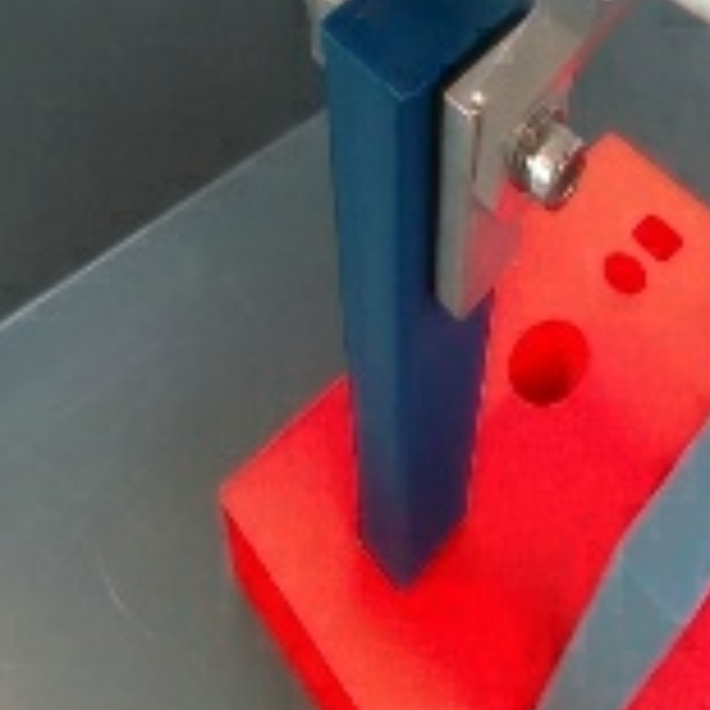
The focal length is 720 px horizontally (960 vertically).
**Question:** Please estimate how far the spot at (x=377, y=455) lies from the spot at (x=130, y=474).
A: 15.5 cm
B: 26.8 cm
**Answer:** A

**Question:** Would the spot at (x=6, y=61) be more than 50 cm from the camera in this shot?
A: No
B: Yes
**Answer:** A

**Question:** Estimate the camera's range to the spot at (x=657, y=432).
A: 26.0 cm
B: 51.7 cm
**Answer:** A

**Question:** Along the viewing direction, how far away is the spot at (x=130, y=474)?
A: 14.1 cm
B: 20.7 cm
C: 30.5 cm
D: 9.5 cm
**Answer:** C

**Question:** The spot at (x=565, y=217) — depth?
A: 144.2 cm
B: 309.8 cm
C: 67.2 cm
D: 31.3 cm
**Answer:** D

**Question:** is the spot at (x=451, y=551) more distant from the lens than the spot at (x=377, y=455)
A: Yes
B: No
**Answer:** A

